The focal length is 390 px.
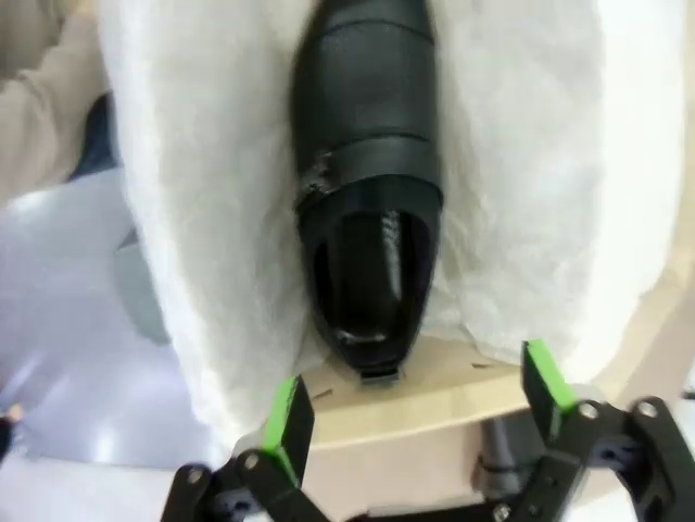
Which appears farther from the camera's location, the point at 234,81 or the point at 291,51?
the point at 291,51

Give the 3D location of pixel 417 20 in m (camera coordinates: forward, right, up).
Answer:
(0.197, 0.040, 0.144)

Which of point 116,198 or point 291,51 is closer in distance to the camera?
point 291,51

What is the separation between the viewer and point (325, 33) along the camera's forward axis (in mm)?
192

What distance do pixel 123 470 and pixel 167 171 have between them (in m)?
2.156

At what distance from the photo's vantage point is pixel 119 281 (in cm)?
81.6

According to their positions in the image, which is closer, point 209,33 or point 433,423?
point 209,33

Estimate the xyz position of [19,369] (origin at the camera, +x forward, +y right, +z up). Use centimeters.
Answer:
(138.7, -160.7, -49.5)

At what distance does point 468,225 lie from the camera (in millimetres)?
255

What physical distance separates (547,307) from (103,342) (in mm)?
1602

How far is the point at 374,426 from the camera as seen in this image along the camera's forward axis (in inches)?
8.52

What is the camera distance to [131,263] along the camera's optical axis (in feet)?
2.623

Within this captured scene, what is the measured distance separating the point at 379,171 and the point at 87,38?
24.7cm

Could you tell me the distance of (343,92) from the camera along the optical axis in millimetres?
188

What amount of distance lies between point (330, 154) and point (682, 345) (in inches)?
20.22

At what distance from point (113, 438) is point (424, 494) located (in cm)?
178.2

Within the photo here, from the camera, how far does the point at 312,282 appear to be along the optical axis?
0.669 feet

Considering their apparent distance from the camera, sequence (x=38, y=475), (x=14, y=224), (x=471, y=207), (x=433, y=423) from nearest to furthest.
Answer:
(x=433, y=423) → (x=471, y=207) → (x=14, y=224) → (x=38, y=475)

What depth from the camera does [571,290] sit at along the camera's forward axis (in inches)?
7.59

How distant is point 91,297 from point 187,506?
4.958ft

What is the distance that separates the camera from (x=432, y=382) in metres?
0.242

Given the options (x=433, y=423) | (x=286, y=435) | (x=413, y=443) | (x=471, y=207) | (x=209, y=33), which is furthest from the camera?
(x=413, y=443)

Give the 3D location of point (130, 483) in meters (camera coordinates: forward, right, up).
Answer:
(1.677, -1.180, -1.166)
